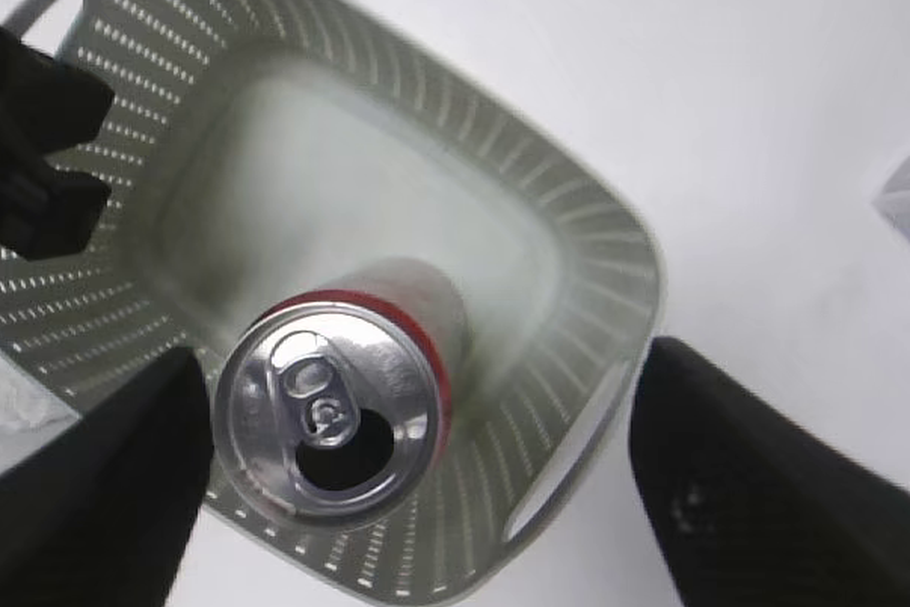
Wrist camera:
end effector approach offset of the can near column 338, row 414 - 0.036 m
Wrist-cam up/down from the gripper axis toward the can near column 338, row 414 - Down
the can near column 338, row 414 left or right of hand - Left
